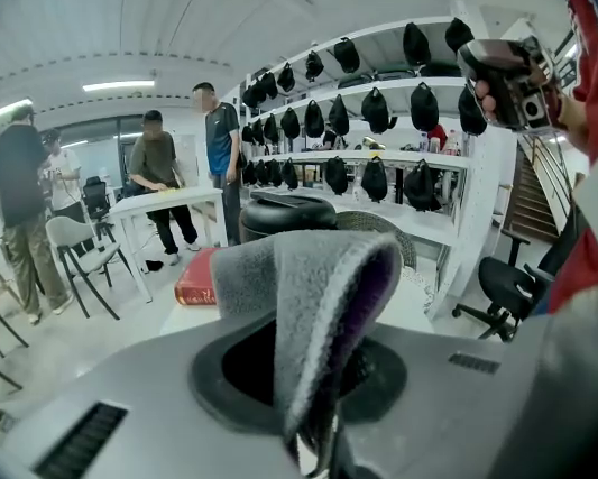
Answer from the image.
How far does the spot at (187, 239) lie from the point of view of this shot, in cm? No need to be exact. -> Close to 182 cm.
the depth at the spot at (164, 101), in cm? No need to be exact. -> Estimated at 265 cm.
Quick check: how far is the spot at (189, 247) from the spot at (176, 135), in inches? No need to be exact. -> Best guess: 126 in.
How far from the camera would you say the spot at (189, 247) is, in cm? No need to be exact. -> Depth: 191 cm.
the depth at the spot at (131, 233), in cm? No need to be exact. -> It's 118 cm away.
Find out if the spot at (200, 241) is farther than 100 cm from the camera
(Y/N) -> Y
